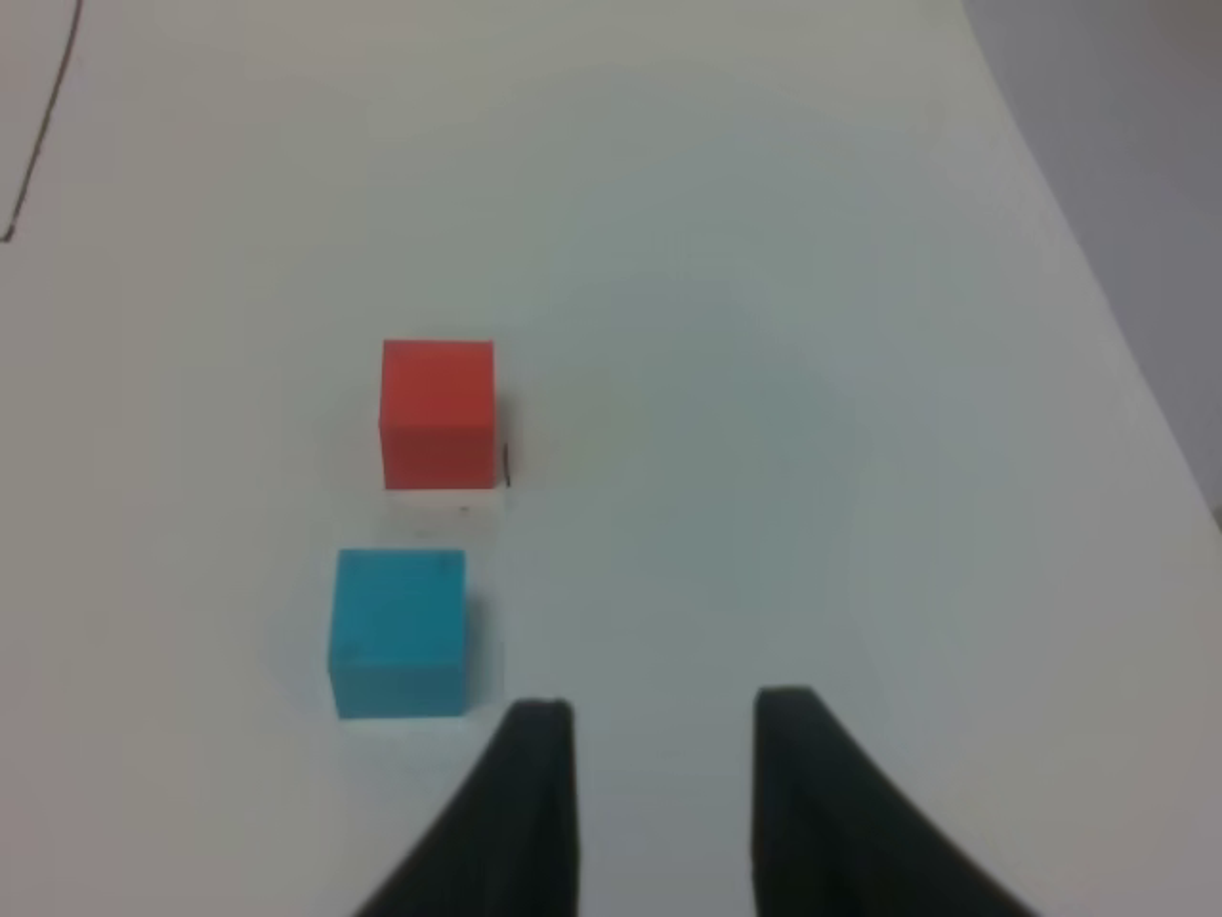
distance from the cyan-blue cube near (398, 633) to the red cube near (436, 405) is roughly nine centimetres
The cyan-blue cube near (398, 633) is roughly four centimetres across.
The breadth of the red cube near (436, 405) is about four centimetres.
